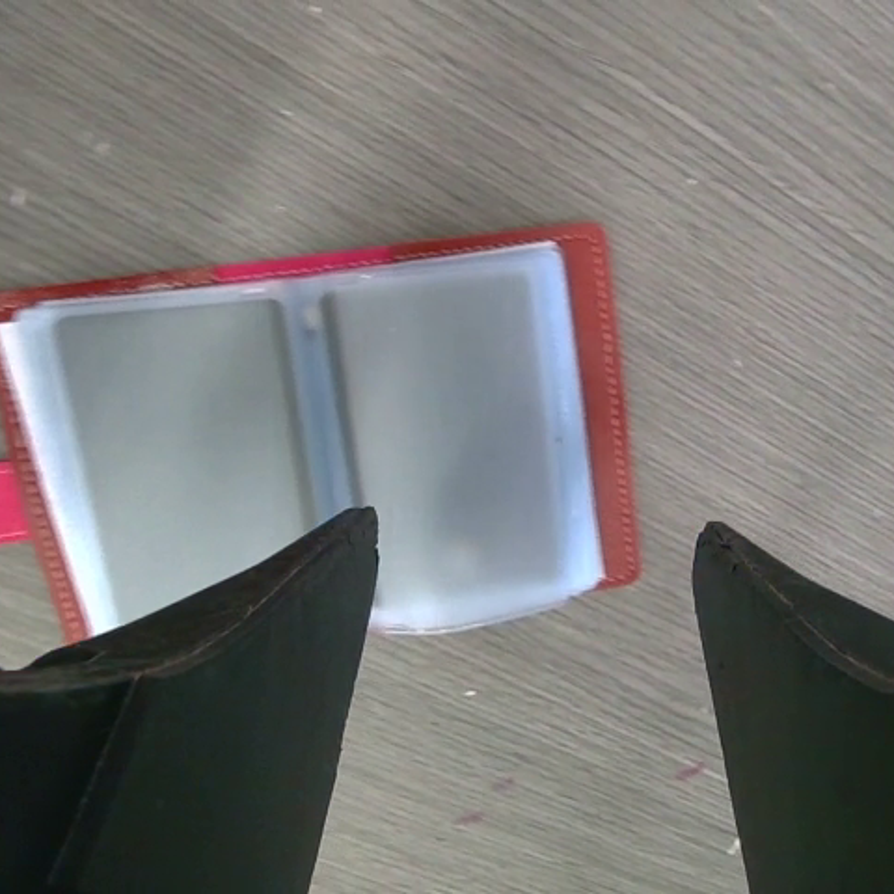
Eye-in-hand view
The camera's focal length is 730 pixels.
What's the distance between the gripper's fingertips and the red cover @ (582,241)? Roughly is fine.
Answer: The fingertips are 4 inches from the red cover @ (582,241).
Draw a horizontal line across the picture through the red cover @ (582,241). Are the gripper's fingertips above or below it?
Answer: The gripper's fingertips appear below the red cover @ (582,241) in the picture.
